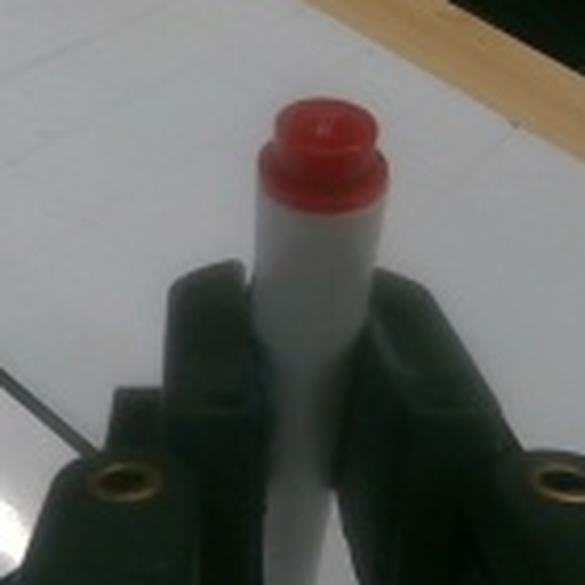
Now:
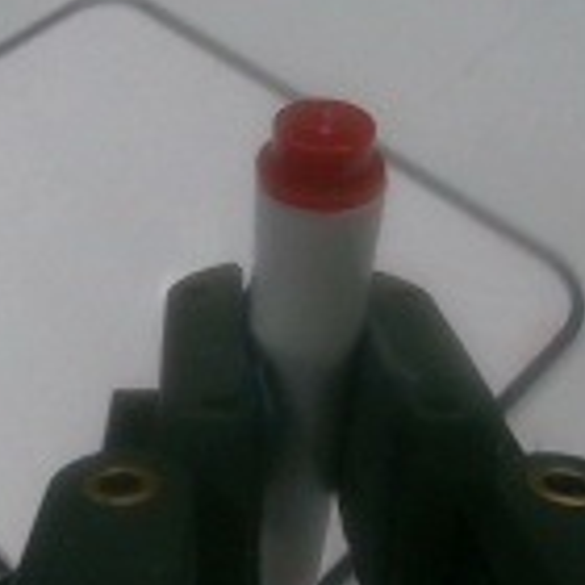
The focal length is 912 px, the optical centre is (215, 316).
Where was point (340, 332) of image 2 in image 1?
on the gripper
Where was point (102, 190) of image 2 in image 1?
out of view
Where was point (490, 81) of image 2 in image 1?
hidden
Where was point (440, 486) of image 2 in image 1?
on the gripper
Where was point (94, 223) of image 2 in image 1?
out of view
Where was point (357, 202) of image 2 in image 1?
on the gripper
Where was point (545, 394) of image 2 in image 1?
out of view
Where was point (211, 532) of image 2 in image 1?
on the gripper
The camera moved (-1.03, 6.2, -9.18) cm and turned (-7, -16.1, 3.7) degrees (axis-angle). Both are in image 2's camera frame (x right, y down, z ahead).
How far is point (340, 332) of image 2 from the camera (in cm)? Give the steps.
Match in image 1: it moves with the camera, so can't triangulate
Depth by eye: about 8.8 cm
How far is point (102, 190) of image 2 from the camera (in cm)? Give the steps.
Match in image 1: out of view, so can't triangulate
Depth by eye: about 27.1 cm
